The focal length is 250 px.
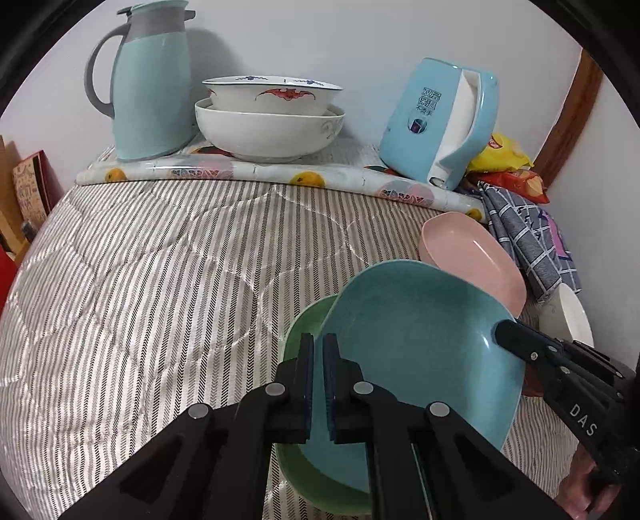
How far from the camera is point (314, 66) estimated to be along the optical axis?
289 millimetres

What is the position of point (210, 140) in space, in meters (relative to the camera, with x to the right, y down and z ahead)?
(-0.122, -0.157, 0.231)

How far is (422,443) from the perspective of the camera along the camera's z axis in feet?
0.198

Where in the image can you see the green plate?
(304,332)

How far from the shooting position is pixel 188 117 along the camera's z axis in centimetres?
26.3

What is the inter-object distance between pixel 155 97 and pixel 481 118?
391mm

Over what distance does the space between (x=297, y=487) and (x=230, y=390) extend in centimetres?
7.6

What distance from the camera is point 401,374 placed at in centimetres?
14.2

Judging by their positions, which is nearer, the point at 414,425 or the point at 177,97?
the point at 414,425

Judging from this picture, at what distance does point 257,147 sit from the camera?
229 millimetres

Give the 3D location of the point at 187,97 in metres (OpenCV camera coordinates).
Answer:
(-0.178, -0.250, 0.235)

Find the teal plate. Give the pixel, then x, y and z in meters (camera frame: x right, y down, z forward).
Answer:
[420, 340], at (0.070, 0.042, 0.152)

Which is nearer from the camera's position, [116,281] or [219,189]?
[116,281]

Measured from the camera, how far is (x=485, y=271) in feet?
0.849

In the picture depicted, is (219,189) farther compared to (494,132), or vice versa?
(494,132)

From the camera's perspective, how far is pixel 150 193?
22.5cm

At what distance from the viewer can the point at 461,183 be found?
0.362 meters

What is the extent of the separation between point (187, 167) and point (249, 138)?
8.1 cm

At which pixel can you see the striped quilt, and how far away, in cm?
(160, 280), 17.1 cm

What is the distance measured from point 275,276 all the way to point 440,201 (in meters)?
0.239
